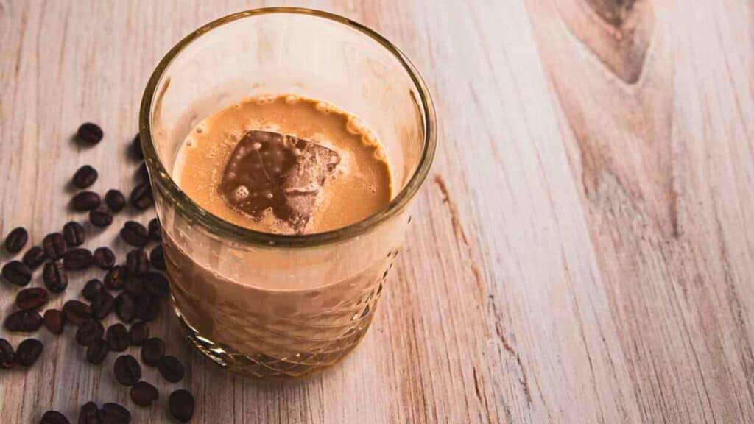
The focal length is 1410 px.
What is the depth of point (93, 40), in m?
0.537
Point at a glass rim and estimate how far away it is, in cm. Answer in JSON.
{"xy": [270, 238], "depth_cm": 38.4}
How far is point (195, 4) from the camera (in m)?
0.554
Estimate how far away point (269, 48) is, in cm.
45.6
